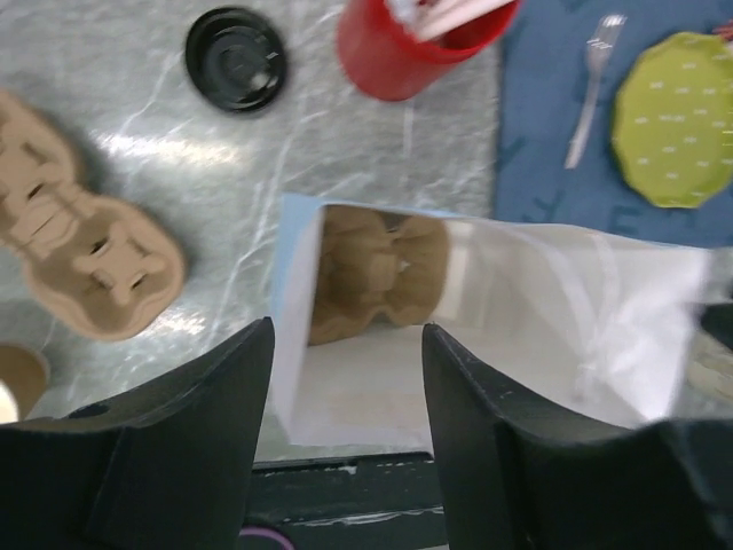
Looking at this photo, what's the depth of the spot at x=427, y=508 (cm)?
53.8 centimeters
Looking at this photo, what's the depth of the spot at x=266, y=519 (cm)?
49.1 centimeters
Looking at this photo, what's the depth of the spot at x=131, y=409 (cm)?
7.5 centimeters
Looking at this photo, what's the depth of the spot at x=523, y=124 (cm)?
48.0 centimeters
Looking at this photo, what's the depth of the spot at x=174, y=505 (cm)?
7.3 centimeters
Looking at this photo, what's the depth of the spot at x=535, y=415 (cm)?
7.6 centimeters
